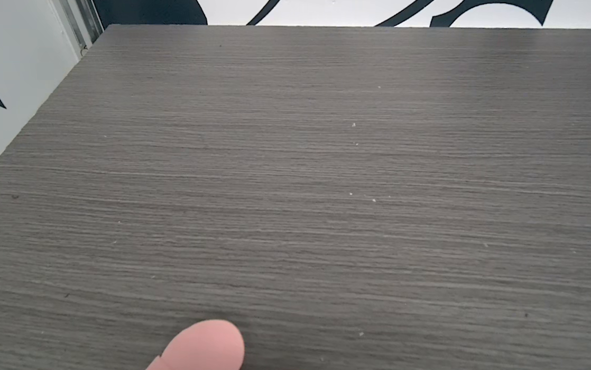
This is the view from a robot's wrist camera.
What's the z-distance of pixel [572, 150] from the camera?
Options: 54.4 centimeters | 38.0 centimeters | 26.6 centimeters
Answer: 26.6 centimeters
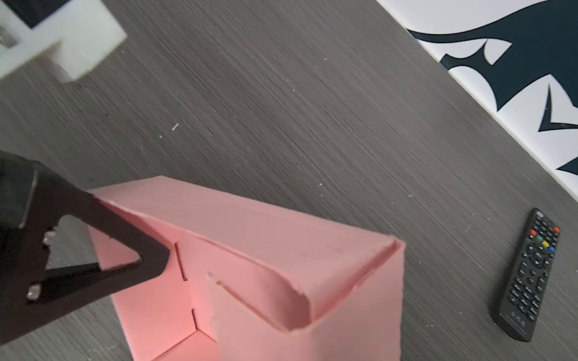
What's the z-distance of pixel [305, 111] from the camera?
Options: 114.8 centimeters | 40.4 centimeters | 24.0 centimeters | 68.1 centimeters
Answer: 40.4 centimeters
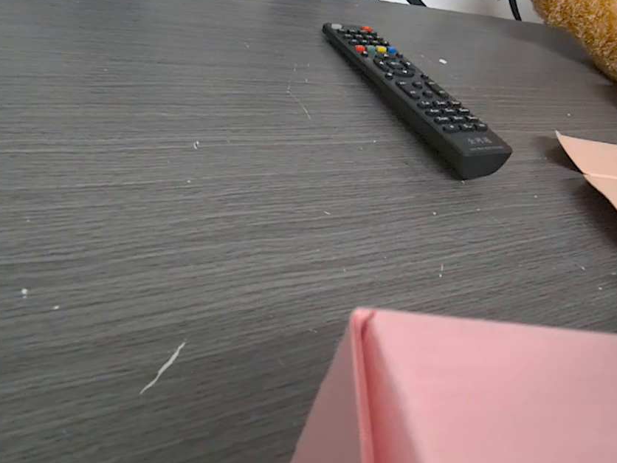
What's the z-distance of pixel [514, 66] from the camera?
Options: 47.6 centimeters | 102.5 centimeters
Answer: 47.6 centimeters
